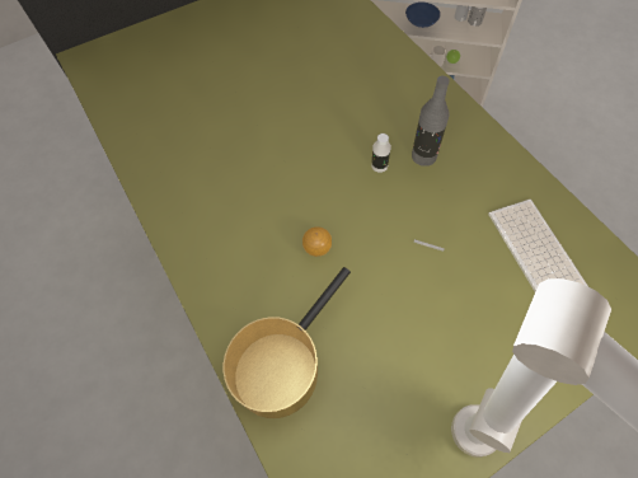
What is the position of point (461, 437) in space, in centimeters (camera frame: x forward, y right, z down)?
(103.6, 30.6, 42.4)

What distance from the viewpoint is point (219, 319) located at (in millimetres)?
1216

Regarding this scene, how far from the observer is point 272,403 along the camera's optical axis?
1115 mm

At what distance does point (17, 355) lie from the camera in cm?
215.1

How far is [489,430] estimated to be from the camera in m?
0.872

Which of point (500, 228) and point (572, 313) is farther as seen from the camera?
point (500, 228)

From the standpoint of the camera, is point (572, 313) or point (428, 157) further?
point (428, 157)

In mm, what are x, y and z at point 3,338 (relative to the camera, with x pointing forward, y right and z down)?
(2187, -1377, 433)

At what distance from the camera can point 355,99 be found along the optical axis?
5.058ft

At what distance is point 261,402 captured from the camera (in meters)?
1.117

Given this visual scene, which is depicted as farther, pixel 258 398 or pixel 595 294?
pixel 258 398

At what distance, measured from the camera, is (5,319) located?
2.228 m

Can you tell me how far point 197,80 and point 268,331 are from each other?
906 mm

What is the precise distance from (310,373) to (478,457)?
1.332 feet

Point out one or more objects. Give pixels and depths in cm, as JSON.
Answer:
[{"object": "pot", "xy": [276, 361], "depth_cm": 115.8}, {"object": "bottle", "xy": [380, 153], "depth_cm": 132.9}, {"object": "keyboard", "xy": [534, 244], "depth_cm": 126.1}]

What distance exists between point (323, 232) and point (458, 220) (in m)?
0.382

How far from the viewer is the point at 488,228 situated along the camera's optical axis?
130.8 cm

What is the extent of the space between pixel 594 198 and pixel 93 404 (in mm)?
2513
